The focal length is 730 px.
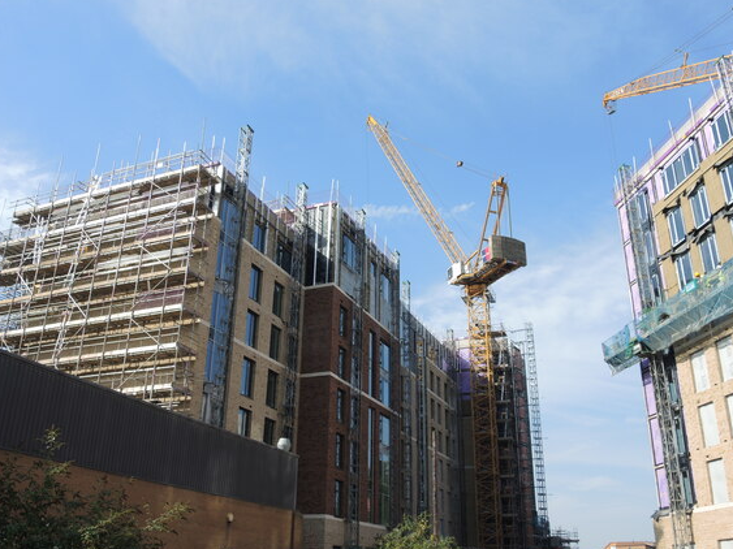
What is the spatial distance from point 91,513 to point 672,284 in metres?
43.7

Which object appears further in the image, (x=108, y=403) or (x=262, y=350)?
(x=262, y=350)

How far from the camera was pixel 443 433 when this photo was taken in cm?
7911

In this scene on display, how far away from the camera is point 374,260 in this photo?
59.9 meters

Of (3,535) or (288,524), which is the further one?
(288,524)

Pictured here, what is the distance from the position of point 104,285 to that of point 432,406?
1731 inches

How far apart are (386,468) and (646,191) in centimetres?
2861

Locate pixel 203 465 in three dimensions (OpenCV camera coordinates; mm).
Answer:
(-6007, 7037, 26756)

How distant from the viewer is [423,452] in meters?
69.1

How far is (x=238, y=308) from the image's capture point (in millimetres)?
43136

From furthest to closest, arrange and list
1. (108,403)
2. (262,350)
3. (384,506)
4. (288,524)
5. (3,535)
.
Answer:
(384,506)
(262,350)
(288,524)
(108,403)
(3,535)

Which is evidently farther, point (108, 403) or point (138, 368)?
point (138, 368)

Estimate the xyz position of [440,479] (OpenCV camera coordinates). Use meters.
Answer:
(7.63, 21.12, 74.87)

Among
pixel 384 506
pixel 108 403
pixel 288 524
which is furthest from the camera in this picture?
pixel 384 506

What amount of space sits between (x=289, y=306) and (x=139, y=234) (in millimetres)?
11485

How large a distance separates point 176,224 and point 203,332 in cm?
645

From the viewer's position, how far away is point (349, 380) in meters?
51.2

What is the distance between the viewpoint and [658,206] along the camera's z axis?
52.5m

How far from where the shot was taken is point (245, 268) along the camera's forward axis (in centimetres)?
4448

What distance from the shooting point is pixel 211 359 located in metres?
40.0

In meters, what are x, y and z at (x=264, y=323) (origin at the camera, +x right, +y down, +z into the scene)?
(-6.42, 3.09, 45.94)

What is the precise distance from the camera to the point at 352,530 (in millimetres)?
47350

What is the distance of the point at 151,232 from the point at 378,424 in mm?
22876
